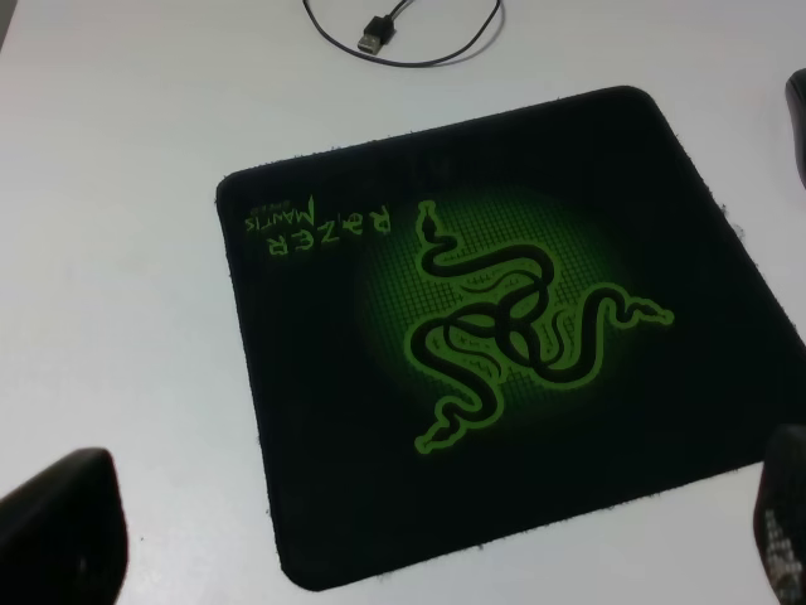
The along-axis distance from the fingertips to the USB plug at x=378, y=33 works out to 44.3 centimetres.
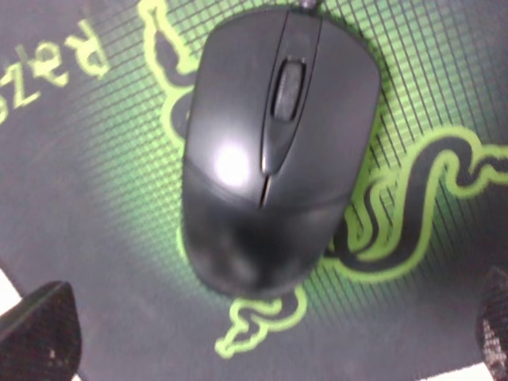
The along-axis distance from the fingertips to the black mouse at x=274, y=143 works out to 3.9 centimetres.
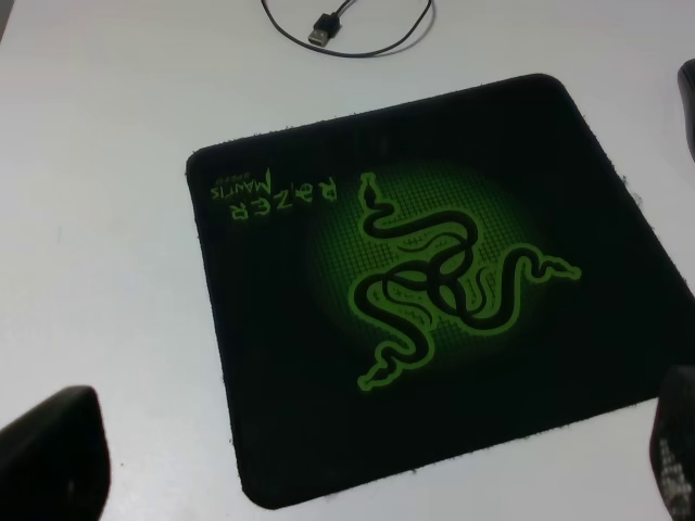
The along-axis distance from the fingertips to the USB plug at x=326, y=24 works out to 44.5 centimetres.
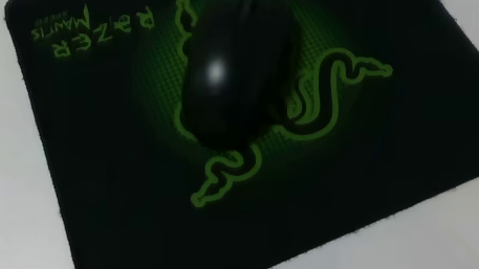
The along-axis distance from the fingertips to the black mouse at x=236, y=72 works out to 23.8 centimetres.
